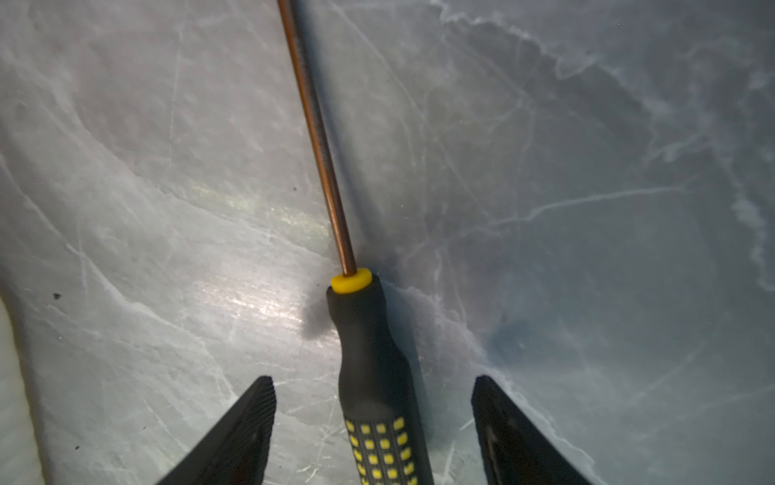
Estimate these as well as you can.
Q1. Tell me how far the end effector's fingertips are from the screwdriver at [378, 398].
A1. 0.9 cm

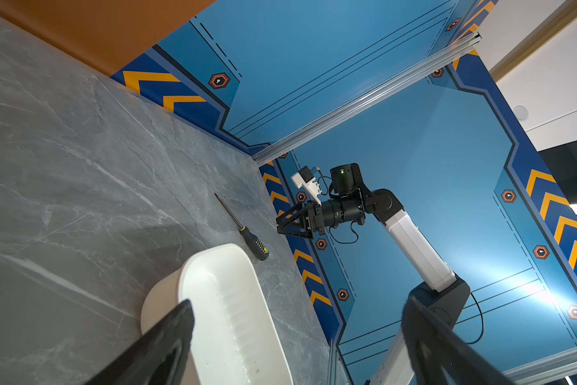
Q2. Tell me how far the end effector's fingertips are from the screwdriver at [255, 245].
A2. 43.8 cm

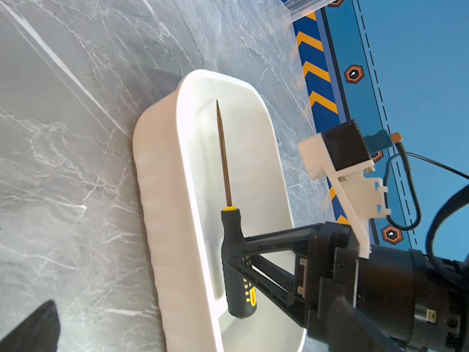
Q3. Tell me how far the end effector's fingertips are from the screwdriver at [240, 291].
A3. 18.3 cm

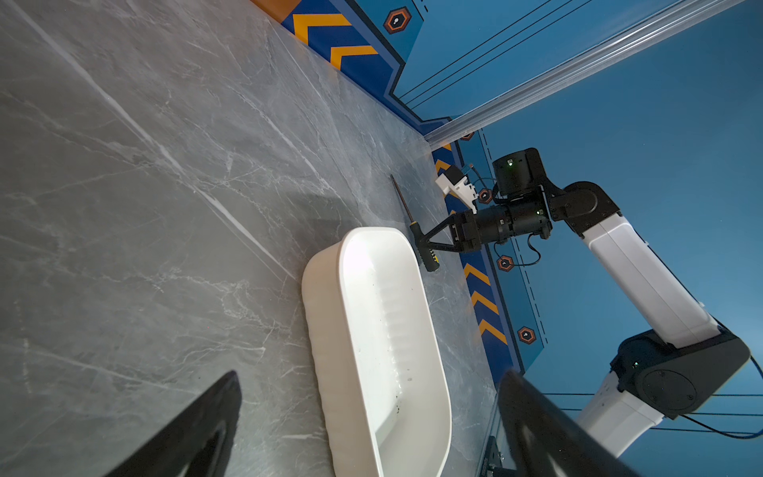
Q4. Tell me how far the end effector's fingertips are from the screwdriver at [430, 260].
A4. 42.5 cm

